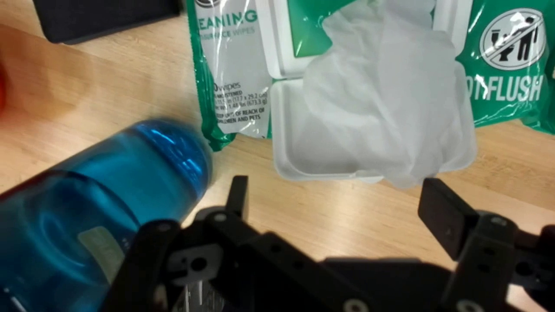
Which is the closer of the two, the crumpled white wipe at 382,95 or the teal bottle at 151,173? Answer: the crumpled white wipe
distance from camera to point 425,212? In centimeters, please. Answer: about 15.7 centimeters
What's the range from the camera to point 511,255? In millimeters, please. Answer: about 91 millimeters
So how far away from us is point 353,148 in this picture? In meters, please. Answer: about 0.179 meters
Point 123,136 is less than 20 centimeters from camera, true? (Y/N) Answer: N
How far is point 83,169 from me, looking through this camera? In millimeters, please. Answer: about 194 millimeters
